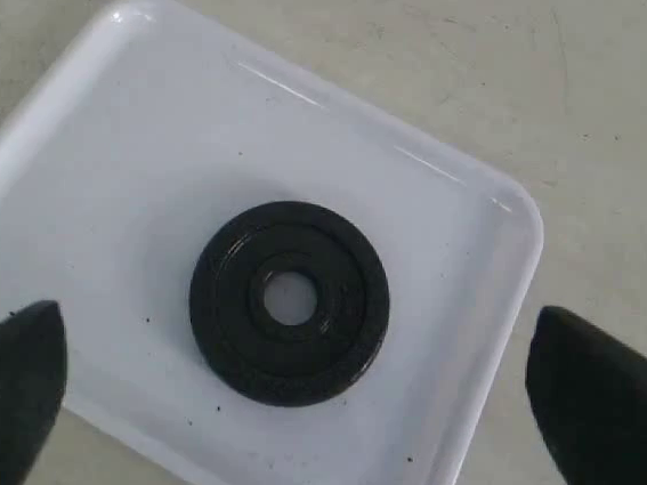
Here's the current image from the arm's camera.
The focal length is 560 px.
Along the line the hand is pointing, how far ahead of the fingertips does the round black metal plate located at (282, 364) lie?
Approximately 10.7 cm
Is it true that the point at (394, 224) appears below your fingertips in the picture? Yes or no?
No
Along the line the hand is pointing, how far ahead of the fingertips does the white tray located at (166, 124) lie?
Approximately 19.2 cm
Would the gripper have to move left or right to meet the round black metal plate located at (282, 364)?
Left
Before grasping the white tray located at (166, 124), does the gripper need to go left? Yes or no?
Yes
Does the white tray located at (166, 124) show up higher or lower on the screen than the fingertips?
Higher
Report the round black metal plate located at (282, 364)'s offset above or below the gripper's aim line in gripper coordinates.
Down 8.8 cm
